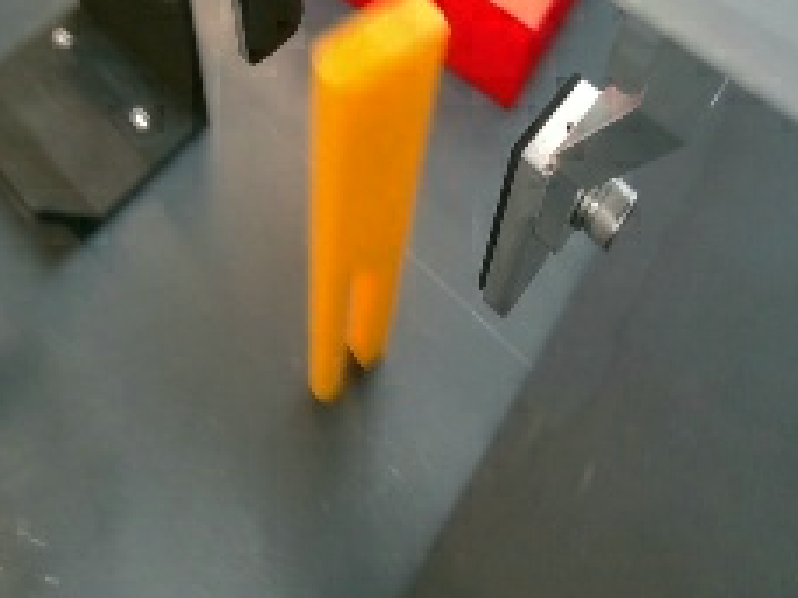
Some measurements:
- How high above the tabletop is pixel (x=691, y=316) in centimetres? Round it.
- 6 centimeters.
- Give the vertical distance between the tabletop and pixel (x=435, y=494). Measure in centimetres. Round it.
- 0 centimeters.
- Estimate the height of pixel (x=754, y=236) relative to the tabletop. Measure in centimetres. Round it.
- 6 centimeters.
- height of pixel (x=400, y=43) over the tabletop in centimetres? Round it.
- 15 centimeters.
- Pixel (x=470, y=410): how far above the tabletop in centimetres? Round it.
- 0 centimeters.
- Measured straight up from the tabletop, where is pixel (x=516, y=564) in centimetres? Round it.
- 4 centimeters.
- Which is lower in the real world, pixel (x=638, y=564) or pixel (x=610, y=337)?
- Pixel (x=610, y=337).
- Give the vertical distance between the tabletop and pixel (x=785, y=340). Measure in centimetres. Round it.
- 8 centimeters.
